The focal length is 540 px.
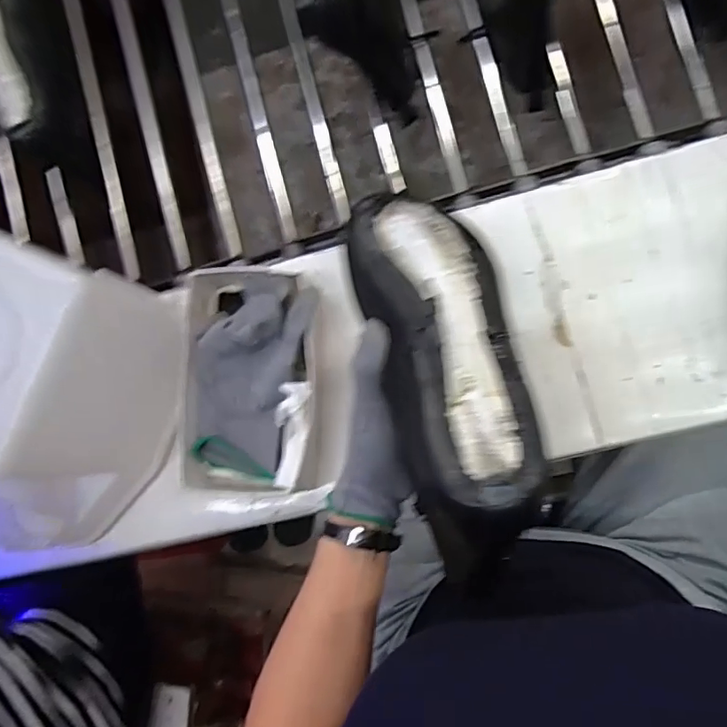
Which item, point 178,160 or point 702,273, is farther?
point 178,160

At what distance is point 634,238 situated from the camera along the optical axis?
452 millimetres

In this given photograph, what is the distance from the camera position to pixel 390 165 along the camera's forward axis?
1.824 ft

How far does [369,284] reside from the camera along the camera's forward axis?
35.0cm

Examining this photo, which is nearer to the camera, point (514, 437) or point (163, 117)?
point (514, 437)

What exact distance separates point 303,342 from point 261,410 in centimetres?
7.1

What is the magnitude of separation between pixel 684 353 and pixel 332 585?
1.105 ft

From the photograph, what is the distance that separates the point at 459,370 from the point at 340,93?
604mm

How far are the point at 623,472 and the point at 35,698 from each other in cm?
61.4

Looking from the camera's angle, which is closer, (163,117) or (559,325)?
(559,325)

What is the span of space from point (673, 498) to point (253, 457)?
1.250 feet

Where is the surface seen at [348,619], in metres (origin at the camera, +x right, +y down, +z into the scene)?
(-0.009, 0.176, 0.349)

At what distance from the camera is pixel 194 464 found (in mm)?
468

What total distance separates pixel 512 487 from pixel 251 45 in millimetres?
570

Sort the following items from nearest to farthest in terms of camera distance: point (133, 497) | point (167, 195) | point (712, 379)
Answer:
point (712, 379) → point (133, 497) → point (167, 195)

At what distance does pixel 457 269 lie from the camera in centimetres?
33.0

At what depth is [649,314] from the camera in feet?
1.433

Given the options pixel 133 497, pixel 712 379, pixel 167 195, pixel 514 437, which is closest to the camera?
pixel 514 437

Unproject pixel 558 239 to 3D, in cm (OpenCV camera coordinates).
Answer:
(17.1, -10.5, 46.6)

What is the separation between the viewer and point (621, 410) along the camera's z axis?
1.406ft

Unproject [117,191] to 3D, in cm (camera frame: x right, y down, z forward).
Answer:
(-25.6, -17.7, 63.6)

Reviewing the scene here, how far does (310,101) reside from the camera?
1.942 feet

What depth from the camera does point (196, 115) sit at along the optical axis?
624 millimetres
